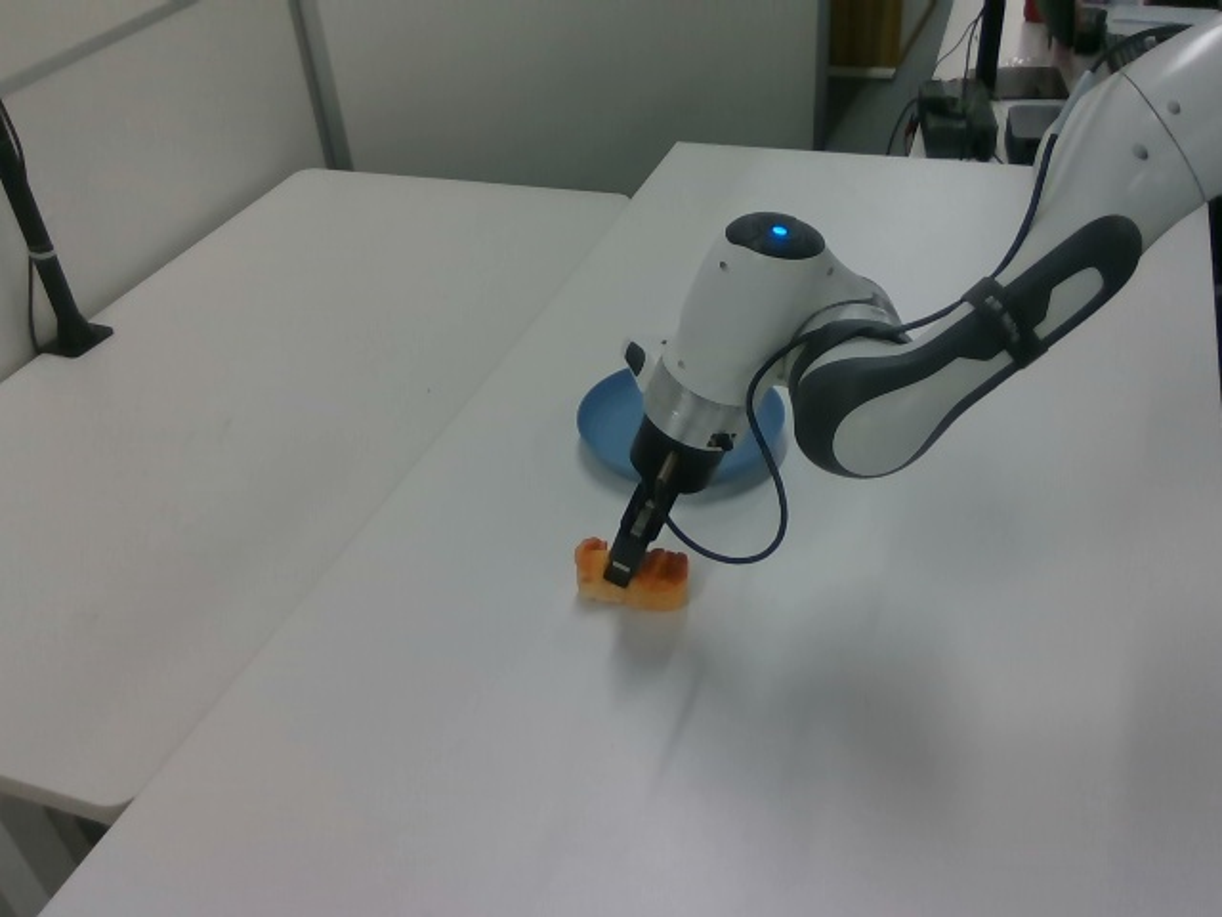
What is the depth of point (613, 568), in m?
1.015
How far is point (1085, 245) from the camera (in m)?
0.757
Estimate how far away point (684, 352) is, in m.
0.880
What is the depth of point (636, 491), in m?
0.978
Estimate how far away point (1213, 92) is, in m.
0.745
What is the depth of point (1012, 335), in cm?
77.9
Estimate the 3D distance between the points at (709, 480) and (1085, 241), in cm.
34.1
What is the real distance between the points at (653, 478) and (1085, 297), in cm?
35.0
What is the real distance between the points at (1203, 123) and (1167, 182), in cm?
4.1
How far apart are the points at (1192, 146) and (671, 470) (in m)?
0.430
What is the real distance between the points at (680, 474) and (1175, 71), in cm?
44.5
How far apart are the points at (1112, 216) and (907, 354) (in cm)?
15.5
